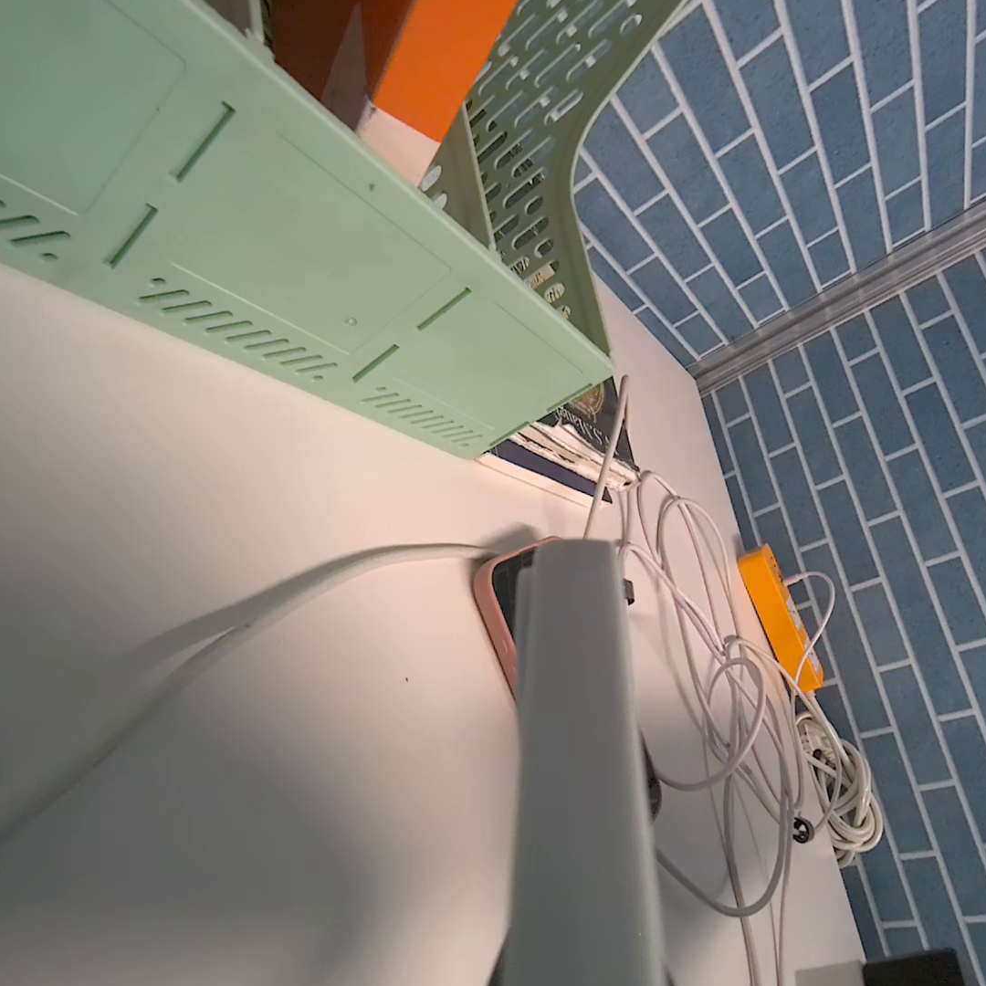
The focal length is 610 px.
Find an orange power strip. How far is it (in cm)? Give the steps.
Pixel: (764, 586)
Opposite edges: (751, 553), (811, 692)
Size in pixels = sqrt((811 - 751)^2 + (692 - 553)^2) = 151 px
Actual size ≈ 15.3 cm
Distance from the camera = focal length * actual size / size in pixels = 610 * 15.3 / 151 = 61.8 cm
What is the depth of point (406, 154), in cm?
16.2
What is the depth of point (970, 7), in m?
0.443
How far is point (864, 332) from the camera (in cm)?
70.9
